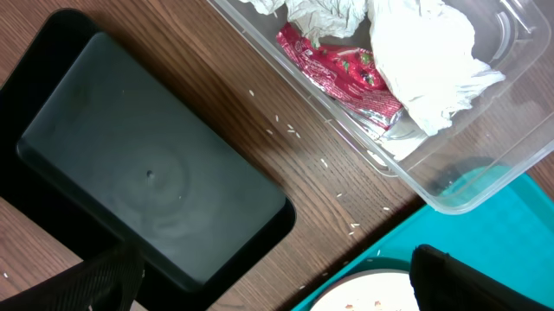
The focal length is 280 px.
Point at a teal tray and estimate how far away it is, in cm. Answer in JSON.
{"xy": [497, 238], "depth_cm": 29.1}
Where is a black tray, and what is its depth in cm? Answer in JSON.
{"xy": [85, 233], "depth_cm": 29.7}
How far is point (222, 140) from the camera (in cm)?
28.2
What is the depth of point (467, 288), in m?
0.069
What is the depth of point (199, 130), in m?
0.281
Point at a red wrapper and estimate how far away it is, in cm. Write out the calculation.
Position in the image: (338, 66)
Endpoints: (284, 25), (400, 110)
Span in the image = √((400 - 284)² + (110 - 25)²) = 144 px
Actual span ≈ 12.1 cm
Depth = focal length × actual span / span in the image = 280 × 12.1 / 144 = 23.5 cm
